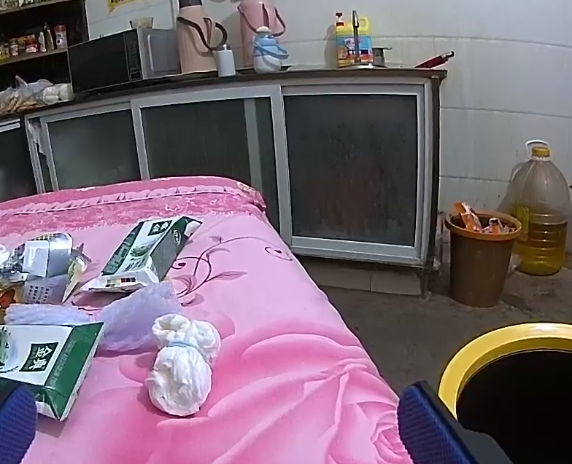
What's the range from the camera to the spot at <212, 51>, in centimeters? Looks like 182.0 centimeters.
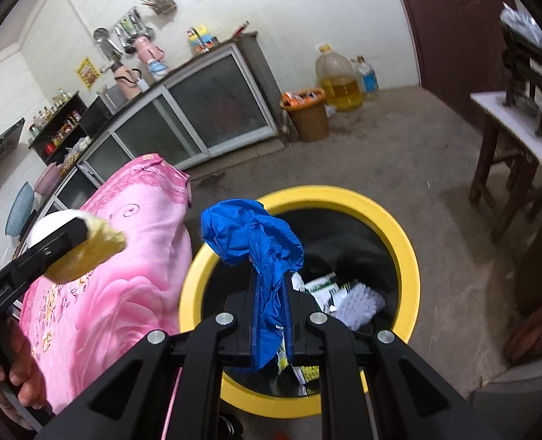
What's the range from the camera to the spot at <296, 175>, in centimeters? Looks like 111.1 centimeters.
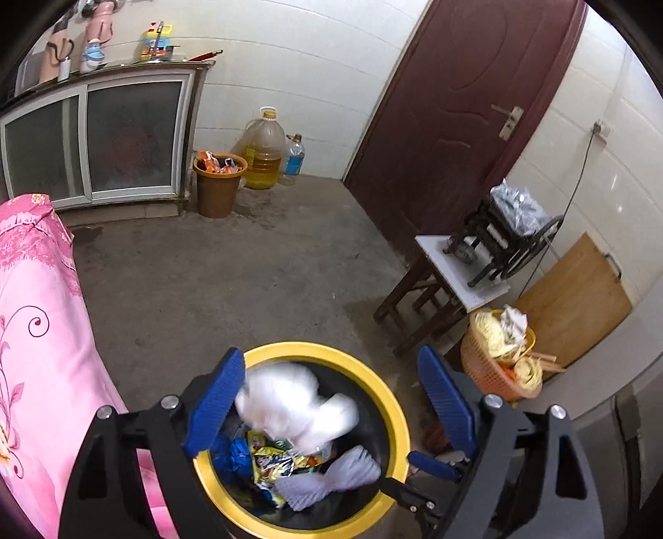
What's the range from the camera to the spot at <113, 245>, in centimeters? Looks like 81.2 centimeters.
